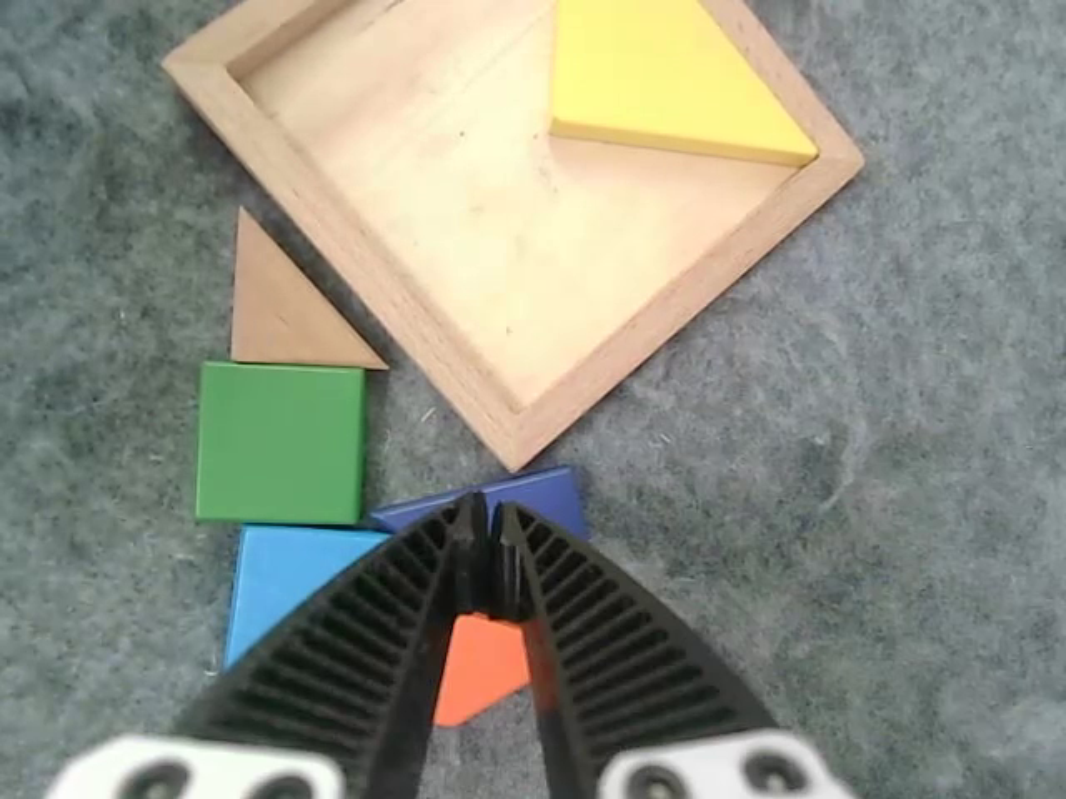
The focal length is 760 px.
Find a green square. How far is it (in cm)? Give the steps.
Position in the image: (278, 425)
Edges: (200, 440), (361, 446)
Size in pixels = √((361 − 200)² + (446 − 440)²) = 161 px
True size ≈ 3.7 cm
Depth = focal length × true size ÷ size in pixels = 760 × 3.7 ÷ 161 = 17.5 cm
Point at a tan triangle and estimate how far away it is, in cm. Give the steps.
Position in the image: (287, 323)
Edges: (236, 360), (314, 288)
Size in pixels = √((314 − 236)² + (360 − 288)²) = 106 px
True size ≈ 2.5 cm
Depth = focal length × true size ÷ size in pixels = 760 × 2.5 ÷ 106 = 17.9 cm
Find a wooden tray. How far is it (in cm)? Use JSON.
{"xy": [530, 262], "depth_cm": 19.6}
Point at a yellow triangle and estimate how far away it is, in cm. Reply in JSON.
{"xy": [650, 74], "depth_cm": 19.7}
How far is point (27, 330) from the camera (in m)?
0.179
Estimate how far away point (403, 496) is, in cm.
19.0
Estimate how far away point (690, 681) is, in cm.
8.8
